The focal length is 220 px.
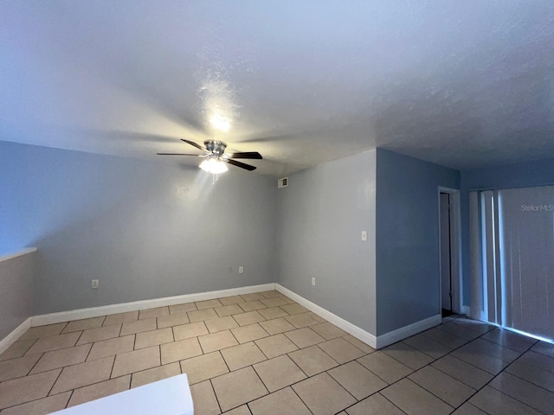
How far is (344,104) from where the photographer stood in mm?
1717

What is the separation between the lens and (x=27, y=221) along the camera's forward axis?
289 cm

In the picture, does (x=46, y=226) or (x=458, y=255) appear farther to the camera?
(x=458, y=255)

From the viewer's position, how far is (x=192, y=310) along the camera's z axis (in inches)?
137

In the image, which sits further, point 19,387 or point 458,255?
point 458,255

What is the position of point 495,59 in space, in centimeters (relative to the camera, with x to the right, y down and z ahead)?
(121, -82, 122)

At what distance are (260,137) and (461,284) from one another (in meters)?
4.05

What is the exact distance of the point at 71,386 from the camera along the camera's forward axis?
1.90 m

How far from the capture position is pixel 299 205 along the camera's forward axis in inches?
157

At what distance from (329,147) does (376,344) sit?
7.88ft

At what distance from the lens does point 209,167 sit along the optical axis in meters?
2.57

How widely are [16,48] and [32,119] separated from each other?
1305 mm

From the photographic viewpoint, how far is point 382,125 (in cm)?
208

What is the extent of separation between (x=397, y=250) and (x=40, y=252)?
470cm

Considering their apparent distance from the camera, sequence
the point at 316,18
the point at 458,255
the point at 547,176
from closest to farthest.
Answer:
1. the point at 316,18
2. the point at 547,176
3. the point at 458,255

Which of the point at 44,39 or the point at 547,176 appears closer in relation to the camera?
the point at 44,39

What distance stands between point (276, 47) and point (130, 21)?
70cm

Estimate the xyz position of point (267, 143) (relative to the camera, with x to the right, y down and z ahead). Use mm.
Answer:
(-108, -769, 2635)

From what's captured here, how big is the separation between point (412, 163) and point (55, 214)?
16.2ft

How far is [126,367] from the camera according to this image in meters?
2.16

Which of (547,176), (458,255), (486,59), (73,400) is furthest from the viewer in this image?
(458,255)

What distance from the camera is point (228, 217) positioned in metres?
4.21

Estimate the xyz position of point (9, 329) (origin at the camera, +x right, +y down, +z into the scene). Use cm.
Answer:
(-299, 137, 247)
